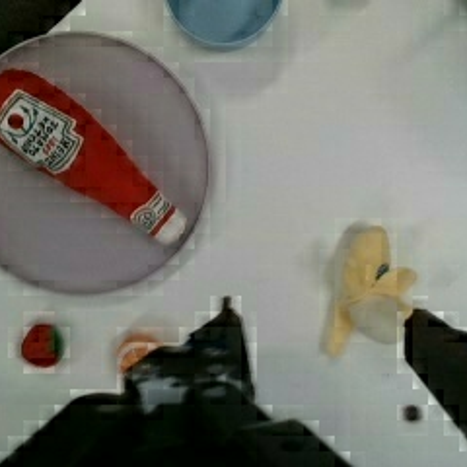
[request] Which way should the camera pan to bring the round grey plate at [4, 234] to the middle of the frame: right or left?
[reply] left
[request] Does nudging the banana toward the left edge of the picture mean closing in on the small red strawberry at [41, 345] sideways?
[reply] yes
[request] Suppose wrapping paper unrolled sideways across the frame reached the small red strawberry at [41, 345] first and the banana second. Which edge, right or left, did it start at?
[reply] left
[request] Which way should the wrist camera pan, right or left, to push the soft red ketchup bottle at [82, 150] out of the image soonest?
[reply] right
[request] Splitting the image down the middle, would the right piece hold more or less of the soft red ketchup bottle at [82, 150] than the left piece?
[reply] less
